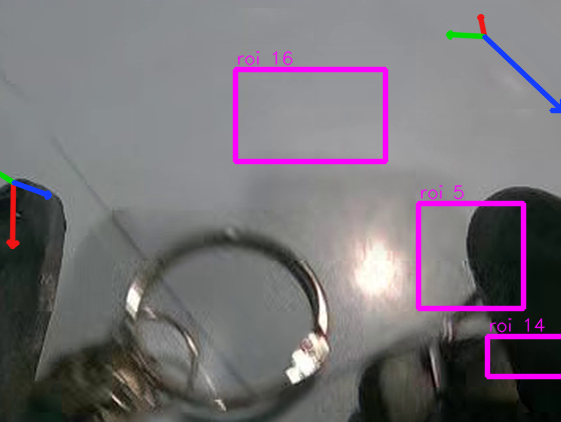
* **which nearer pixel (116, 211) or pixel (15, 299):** Pixel (15, 299)
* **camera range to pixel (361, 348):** 119 mm
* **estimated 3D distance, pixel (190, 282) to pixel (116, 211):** 25 mm
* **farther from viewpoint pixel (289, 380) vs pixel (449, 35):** Pixel (449, 35)
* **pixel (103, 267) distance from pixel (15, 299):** 50 mm
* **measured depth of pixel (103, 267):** 126 mm
